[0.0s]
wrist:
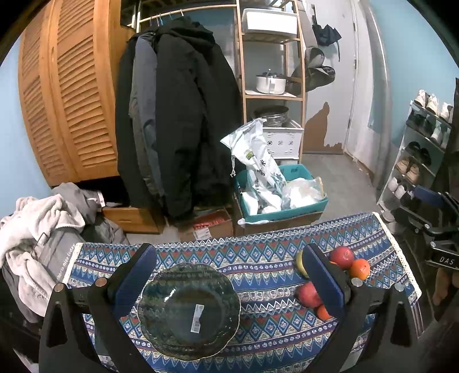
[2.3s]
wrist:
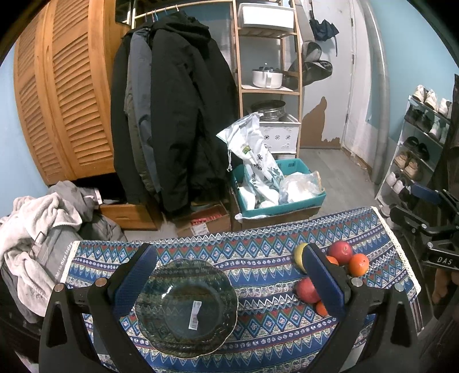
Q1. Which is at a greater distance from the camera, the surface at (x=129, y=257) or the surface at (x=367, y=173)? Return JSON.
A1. {"answer": "surface at (x=367, y=173)"}

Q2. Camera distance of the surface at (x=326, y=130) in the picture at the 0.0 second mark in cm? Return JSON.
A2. {"answer_cm": 156.5}

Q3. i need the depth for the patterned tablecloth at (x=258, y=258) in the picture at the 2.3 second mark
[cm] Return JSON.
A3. {"answer_cm": 43.6}

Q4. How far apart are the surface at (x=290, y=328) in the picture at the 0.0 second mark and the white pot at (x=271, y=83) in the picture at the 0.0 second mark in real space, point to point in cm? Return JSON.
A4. {"answer_cm": 89.9}

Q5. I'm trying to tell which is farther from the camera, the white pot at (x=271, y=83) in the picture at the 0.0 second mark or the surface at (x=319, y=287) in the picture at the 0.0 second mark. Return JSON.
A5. {"answer": "white pot at (x=271, y=83) in the picture at the 0.0 second mark"}

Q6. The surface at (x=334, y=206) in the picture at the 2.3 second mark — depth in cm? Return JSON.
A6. {"answer_cm": 107.8}

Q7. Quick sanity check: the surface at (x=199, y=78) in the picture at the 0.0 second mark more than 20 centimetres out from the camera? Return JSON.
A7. {"answer": true}

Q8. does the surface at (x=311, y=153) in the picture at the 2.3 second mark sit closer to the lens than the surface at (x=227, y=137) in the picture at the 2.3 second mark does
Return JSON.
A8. {"answer": false}

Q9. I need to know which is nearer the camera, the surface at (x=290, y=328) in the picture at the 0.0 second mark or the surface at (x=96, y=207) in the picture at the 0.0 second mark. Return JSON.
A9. {"answer": "surface at (x=290, y=328) in the picture at the 0.0 second mark"}

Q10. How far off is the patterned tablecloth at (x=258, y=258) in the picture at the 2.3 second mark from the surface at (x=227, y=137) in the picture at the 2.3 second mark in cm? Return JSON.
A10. {"answer_cm": 37.7}

